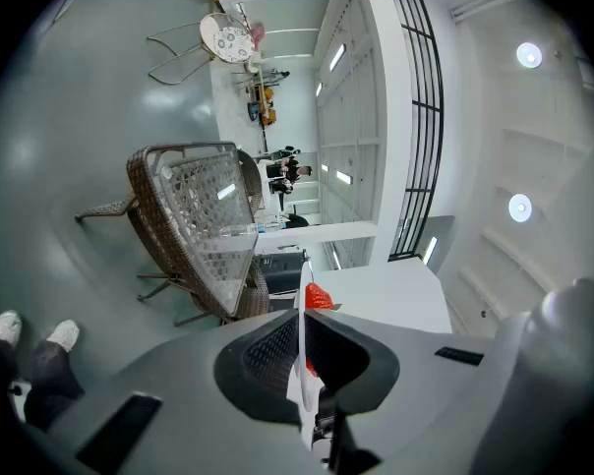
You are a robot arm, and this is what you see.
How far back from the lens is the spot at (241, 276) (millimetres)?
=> 651 millimetres
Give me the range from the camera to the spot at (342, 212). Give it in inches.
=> 178.0 inches
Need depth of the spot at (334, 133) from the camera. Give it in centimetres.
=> 386.6 centimetres
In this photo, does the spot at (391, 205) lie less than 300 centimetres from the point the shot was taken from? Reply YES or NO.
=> YES
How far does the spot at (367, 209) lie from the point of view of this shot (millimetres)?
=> 3043 millimetres
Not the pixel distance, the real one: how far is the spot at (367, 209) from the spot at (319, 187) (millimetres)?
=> 3674 millimetres
